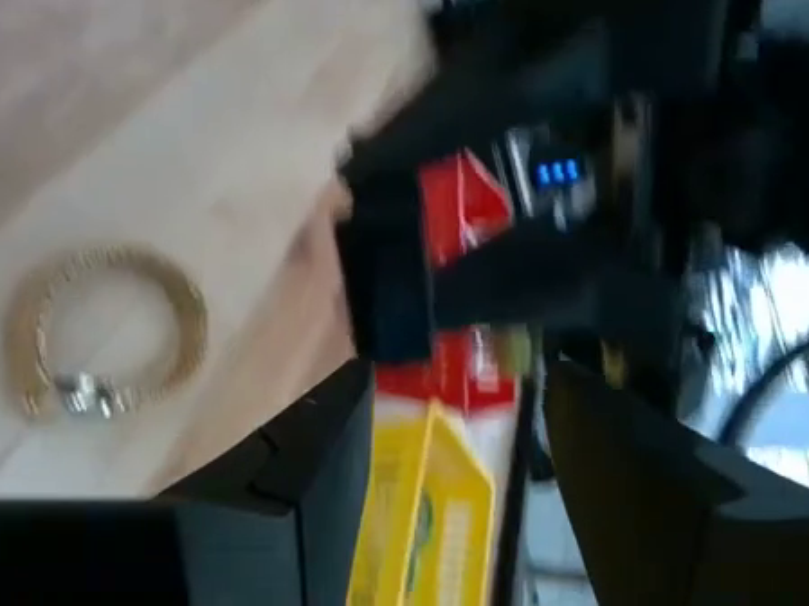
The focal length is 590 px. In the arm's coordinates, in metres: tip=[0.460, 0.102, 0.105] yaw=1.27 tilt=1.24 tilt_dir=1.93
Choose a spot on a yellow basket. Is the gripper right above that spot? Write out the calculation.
Yellow basket: at (433, 576)
Where the gripper would land: (35, 400)
Error right in the image ≈ 0.221 m
Error up in the image ≈ -0.081 m
Image right, in the arm's axes = (cos(yaw), sin(yaw)) = (cos(1.27), sin(1.27)) = (0.296, 0.955)
Image up, in the arm's axes = (-sin(yaw), cos(yaw)) = (-0.955, 0.296)
Move = error right * image right + error up * image up = 0.221 * (0.296, 0.955) + (-0.081) * (-0.955, 0.296) = (0.143, 0.187) m
New position = tip + move = (0.460, 0.102) + (0.143, 0.187) = (0.603, 0.289) m
Distance to move = sqrt(0.143^2 + 0.187^2) = 0.235 m
Lined up (within 0.02 m)? 0.235 >= 0.02, so no
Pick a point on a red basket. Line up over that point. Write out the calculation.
Red basket: at (458, 379)
Where the gripper would land: (35, 400)
Error right in the image ≈ 0.196 m
Error up in the image ≈ 0.022 m
Image right, in the arm's axes = (cos(yaw), sin(yaw)) = (cos(1.27), sin(1.27)) = (0.296, 0.955)
Image up, in the arm's axes = (-sin(yaw), cos(yaw)) = (-0.955, 0.296)
Move = error right * image right + error up * image up = 0.196 * (0.296, 0.955) + 0.022 * (-0.955, 0.296) = (0.037, 0.194) m
New position = tip + move = (0.460, 0.102) + (0.037, 0.194) = (0.497, 0.296) m
Distance to move = sqrt(0.037^2 + 0.194^2) = 0.197 m
Lined up to begin with (within 0.02 m)? 0.197 >= 0.02, so no
